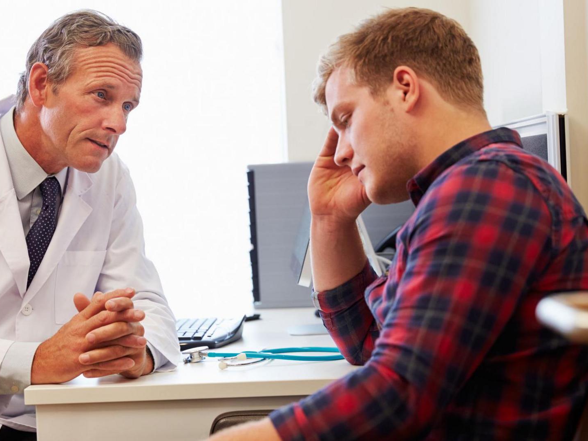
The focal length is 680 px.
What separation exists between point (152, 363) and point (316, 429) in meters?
0.58

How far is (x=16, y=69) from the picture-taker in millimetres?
2987

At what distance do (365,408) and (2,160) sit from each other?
3.47 feet

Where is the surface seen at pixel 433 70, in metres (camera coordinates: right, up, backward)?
(0.18, 0.20, -0.90)

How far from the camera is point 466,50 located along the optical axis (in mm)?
935

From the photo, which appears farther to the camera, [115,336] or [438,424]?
[115,336]

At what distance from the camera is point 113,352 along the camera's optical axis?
3.65 feet

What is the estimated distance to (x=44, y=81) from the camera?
146 cm

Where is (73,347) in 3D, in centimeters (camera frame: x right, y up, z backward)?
(-36, -21, -111)

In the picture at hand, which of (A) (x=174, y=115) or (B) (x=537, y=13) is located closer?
(B) (x=537, y=13)

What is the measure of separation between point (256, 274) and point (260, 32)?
4.17 feet

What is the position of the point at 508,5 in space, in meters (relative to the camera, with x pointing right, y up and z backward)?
(0.63, 0.63, -2.02)

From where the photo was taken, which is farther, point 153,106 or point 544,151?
point 153,106

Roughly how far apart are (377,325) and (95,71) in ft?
2.57

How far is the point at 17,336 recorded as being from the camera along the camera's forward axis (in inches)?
54.2

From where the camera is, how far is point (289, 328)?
1.69m

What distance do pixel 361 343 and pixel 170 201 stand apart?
1913 millimetres

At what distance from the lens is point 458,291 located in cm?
66

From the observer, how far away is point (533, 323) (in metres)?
0.71

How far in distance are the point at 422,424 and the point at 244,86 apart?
2.42m

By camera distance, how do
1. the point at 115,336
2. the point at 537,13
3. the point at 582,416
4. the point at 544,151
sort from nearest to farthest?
the point at 582,416, the point at 115,336, the point at 544,151, the point at 537,13

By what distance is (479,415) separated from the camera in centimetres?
73

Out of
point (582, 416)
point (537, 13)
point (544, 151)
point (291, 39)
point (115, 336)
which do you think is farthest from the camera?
point (291, 39)
